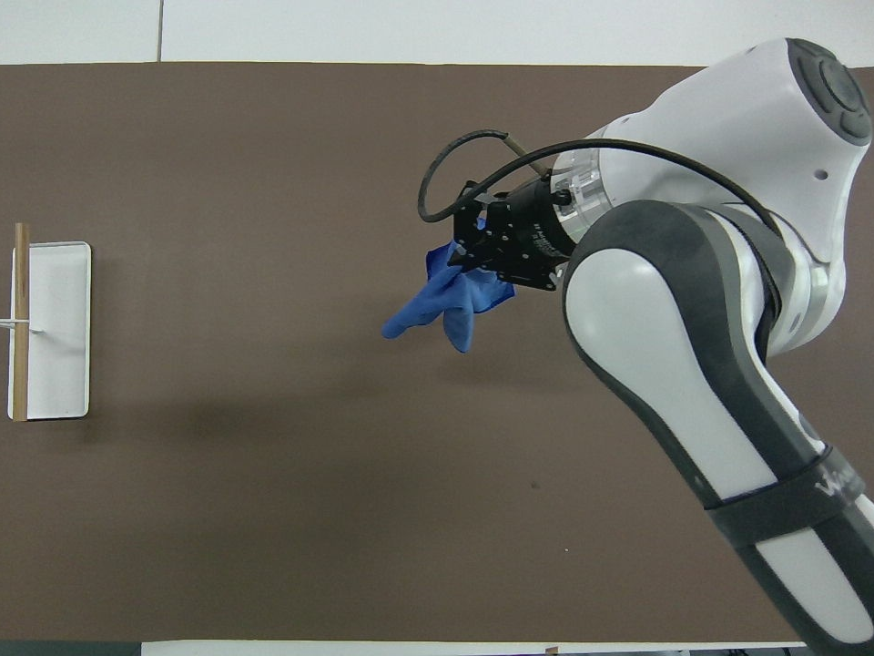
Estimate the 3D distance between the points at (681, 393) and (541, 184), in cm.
22.4
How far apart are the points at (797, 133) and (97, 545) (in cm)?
87.7
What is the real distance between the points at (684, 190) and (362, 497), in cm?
60.3
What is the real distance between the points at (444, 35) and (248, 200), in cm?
37.3
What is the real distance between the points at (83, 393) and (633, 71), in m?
0.886
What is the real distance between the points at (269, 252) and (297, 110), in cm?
20.8
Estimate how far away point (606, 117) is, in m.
0.888
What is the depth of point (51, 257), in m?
0.870
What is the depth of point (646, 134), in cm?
38.2
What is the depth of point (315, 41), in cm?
90.7
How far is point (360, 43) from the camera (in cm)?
90.9
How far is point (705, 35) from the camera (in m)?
0.907
